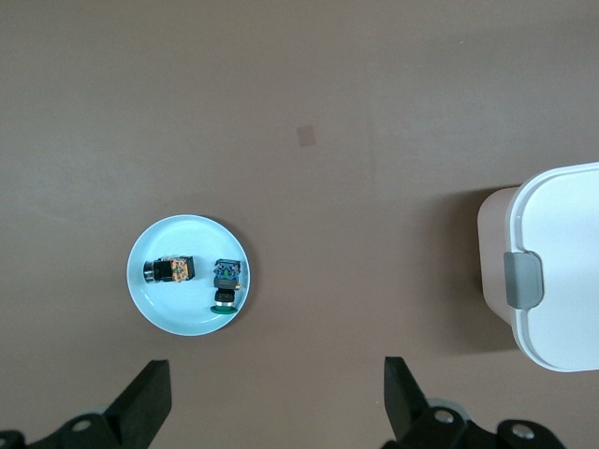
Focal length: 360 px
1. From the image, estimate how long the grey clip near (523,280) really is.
about 0.066 m
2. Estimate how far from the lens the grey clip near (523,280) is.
about 0.404 m
